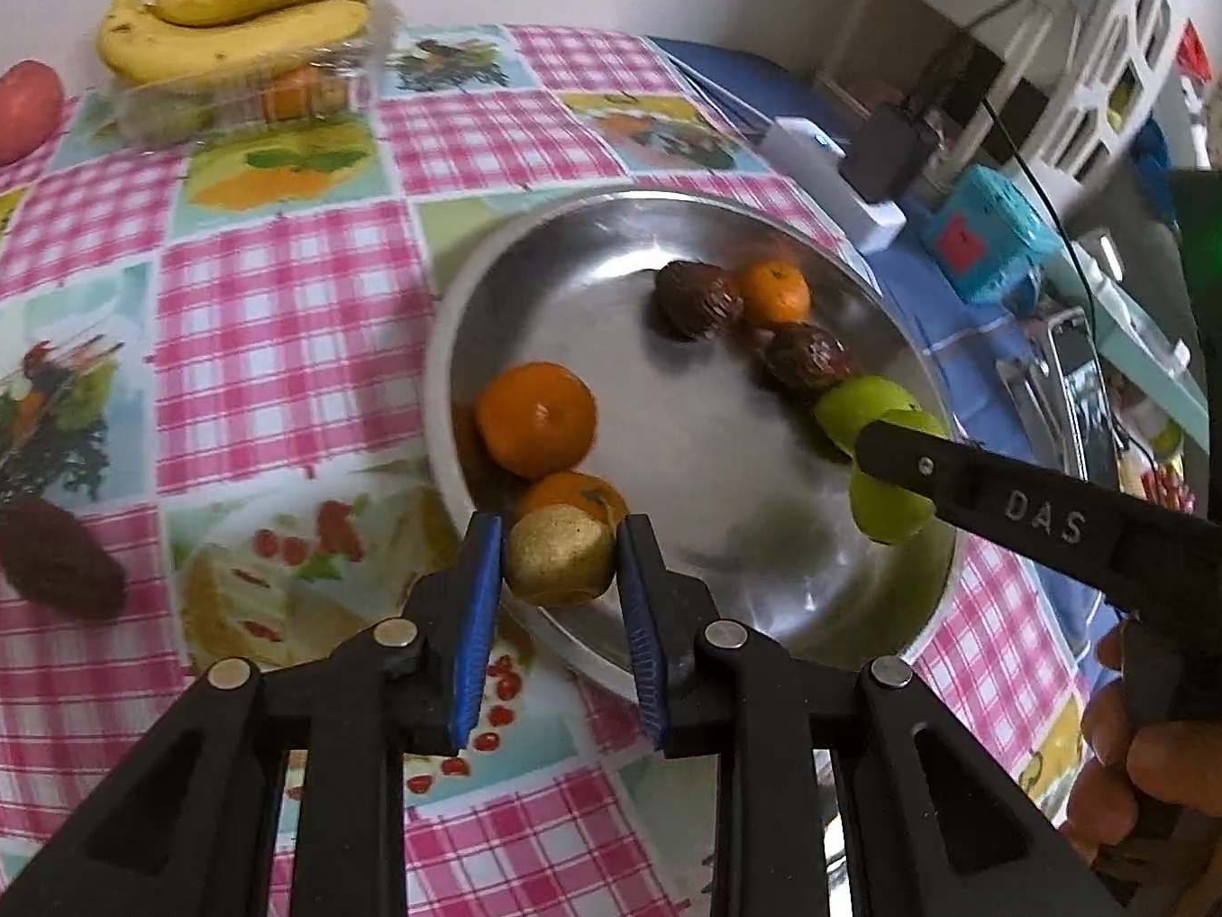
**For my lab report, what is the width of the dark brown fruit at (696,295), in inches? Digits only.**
1.3

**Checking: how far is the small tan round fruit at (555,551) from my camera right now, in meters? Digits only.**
0.106

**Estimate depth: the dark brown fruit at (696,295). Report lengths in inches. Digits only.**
9.1

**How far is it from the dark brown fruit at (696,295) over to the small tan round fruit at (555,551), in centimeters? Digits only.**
15.5

